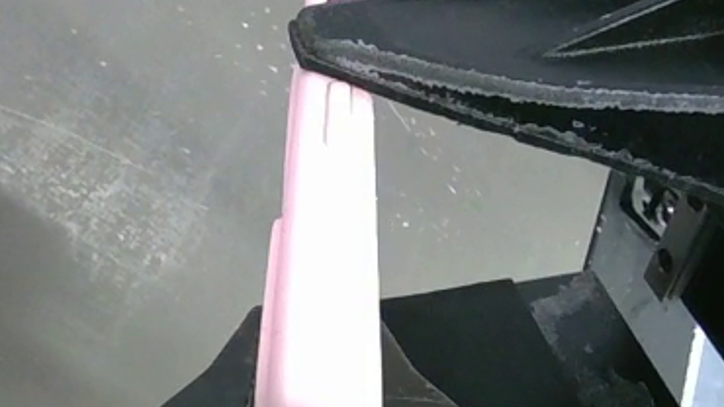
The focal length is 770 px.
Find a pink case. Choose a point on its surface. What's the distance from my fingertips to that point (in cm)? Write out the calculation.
Where the fingertips would meet: at (314, 326), depth: about 14.9 cm
Pink case: at (319, 368), depth: about 8.0 cm
Forward = object depth - fingertip depth = 8.0 - 14.9 = -6.9 cm
Right of the fingertips: about 0.0 cm
Down from the fingertips: about -0.5 cm
Straight-line distance = sqrt(forward^2 + right^2 + down^2) = sqrt((-6.9)^2 + 0.0^2 + (-0.5)^2) = 6.9 cm
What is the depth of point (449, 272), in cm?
40.2
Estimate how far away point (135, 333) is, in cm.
29.7
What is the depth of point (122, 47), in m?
0.31
